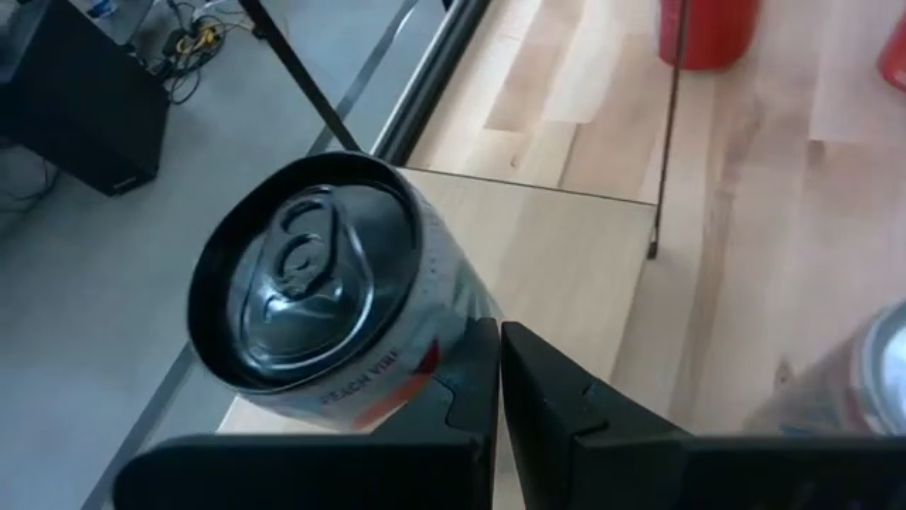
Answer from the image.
- How far must the end effector travel sideways and vertically to aim directly at the red cola can at (x=731, y=41) (m)?
- Right by 0.173 meters and up by 0.089 meters.
- What's the remaining forward stroke to the red cola can at (x=731, y=41) (m)?
- ~0.241 meters.
